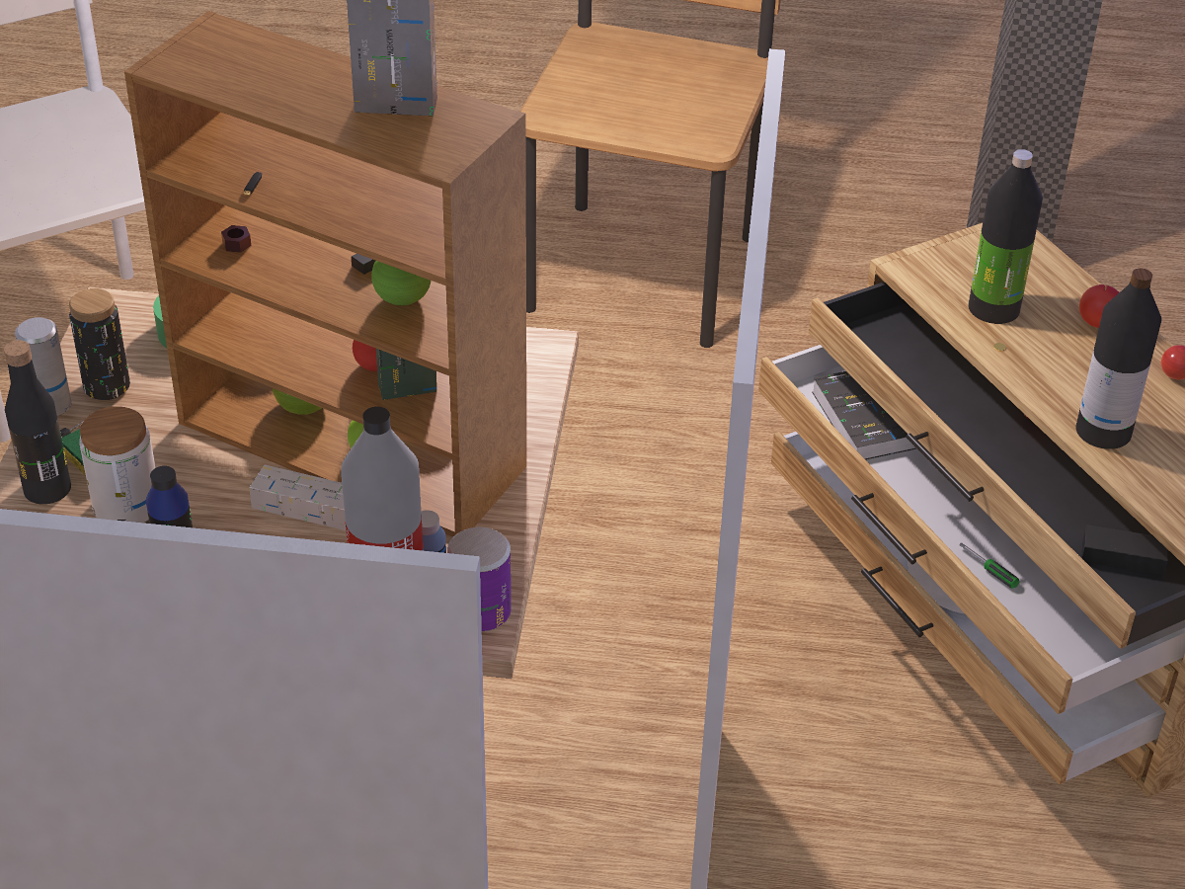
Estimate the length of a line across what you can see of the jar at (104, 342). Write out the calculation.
Actual span ~ 6.0 cm
Endpoints: (76, 348), (122, 339)
Span in pixels = sqrt((122 - 76)**2 + (348 - 339)**2) = 47 px
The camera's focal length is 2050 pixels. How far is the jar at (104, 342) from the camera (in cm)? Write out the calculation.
Distance = focal length * actual span / span in pixels = 2050 * 6.0 / 47 = 261.7 cm
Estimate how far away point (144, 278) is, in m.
4.317
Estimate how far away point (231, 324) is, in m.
2.647
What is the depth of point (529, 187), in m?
4.043
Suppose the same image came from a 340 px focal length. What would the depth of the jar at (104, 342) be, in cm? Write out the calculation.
Distance = focal length * actual span / span in pixels = 340 * 6.0 / 47 = 43.4 cm
